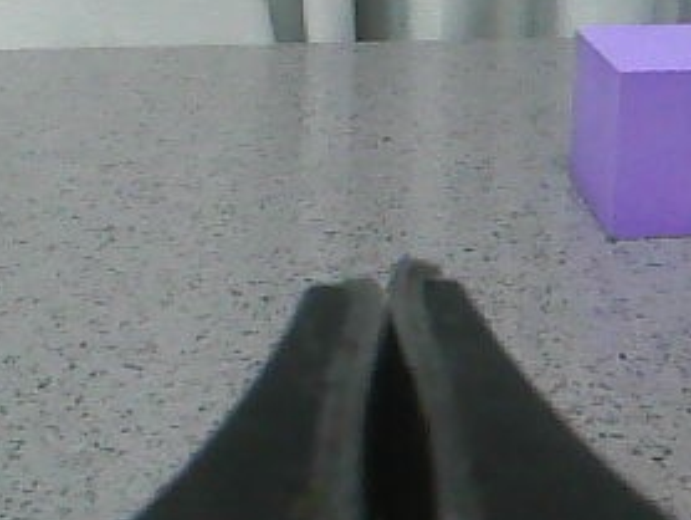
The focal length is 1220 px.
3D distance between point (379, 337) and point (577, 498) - 3 cm
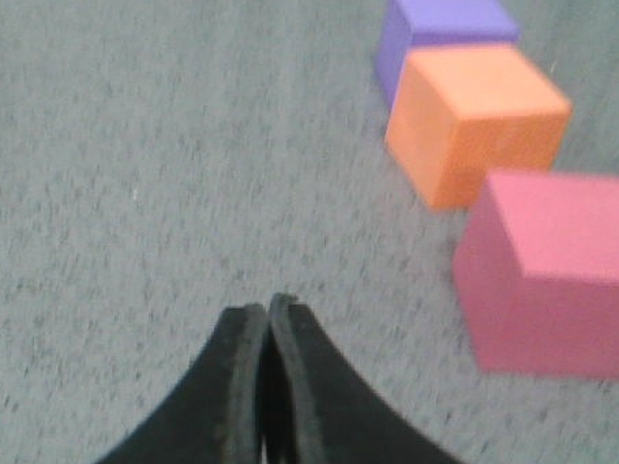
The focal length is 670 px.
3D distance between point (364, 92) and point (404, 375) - 21 cm
